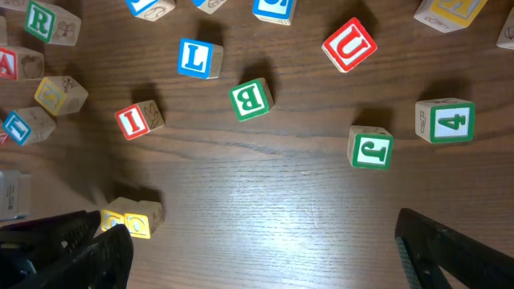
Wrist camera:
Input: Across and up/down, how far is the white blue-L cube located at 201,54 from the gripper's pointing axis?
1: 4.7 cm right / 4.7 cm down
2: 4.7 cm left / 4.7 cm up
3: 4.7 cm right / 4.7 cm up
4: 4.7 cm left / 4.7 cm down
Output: 2
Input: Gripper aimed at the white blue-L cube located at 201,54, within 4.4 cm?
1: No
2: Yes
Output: 1
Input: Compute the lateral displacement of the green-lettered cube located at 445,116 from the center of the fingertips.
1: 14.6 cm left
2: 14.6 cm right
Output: 2
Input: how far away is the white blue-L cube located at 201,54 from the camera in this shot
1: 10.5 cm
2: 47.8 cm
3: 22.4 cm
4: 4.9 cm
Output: 3
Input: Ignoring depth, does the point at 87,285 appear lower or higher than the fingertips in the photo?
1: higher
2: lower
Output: 2
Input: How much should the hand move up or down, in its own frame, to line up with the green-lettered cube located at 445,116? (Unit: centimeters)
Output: 0.8 cm up
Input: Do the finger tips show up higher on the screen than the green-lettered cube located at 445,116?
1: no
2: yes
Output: 1
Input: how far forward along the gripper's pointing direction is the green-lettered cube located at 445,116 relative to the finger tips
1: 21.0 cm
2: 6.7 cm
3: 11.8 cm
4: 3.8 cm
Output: 3
